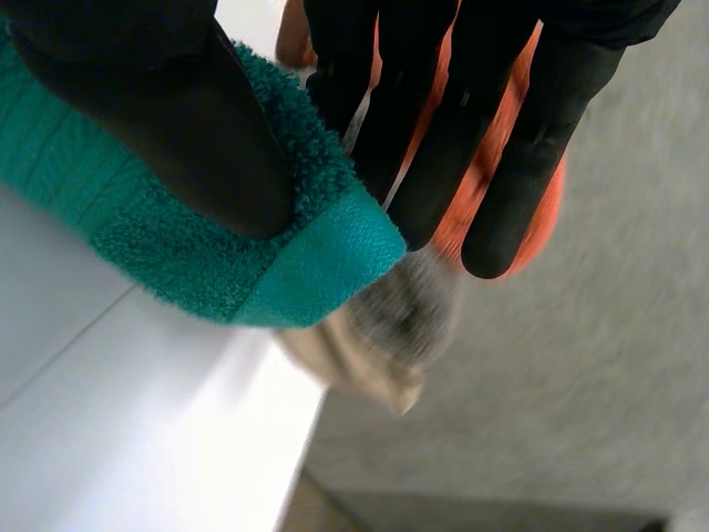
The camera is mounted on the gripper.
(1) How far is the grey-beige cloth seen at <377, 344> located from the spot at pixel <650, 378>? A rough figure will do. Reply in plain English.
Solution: It comes to 30 inches.
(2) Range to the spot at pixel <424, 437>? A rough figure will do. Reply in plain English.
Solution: Somewhere near 39 inches.
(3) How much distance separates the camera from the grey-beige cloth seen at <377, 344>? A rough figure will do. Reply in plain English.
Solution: About 9 inches from the camera.
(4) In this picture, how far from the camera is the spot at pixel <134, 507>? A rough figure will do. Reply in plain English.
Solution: Its depth is about 6 inches.
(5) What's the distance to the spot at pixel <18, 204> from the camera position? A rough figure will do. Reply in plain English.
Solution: 6 inches.
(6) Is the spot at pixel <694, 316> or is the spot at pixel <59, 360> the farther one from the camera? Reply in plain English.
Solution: The spot at pixel <694, 316> is the farther one.
